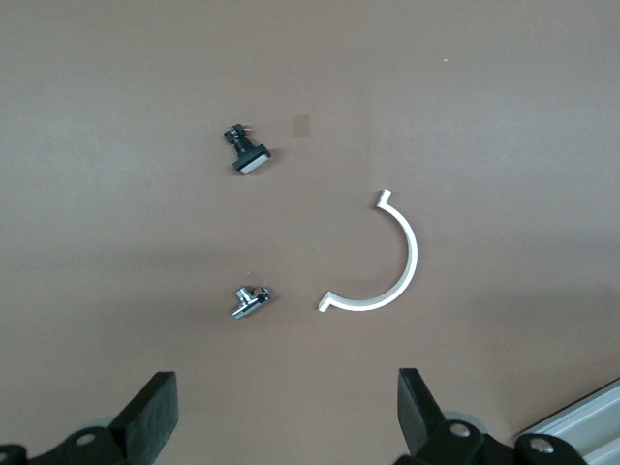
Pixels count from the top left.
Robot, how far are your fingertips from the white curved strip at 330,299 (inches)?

14.5

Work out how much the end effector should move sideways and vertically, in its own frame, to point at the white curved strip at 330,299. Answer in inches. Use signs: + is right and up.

[1.4, -2.3]

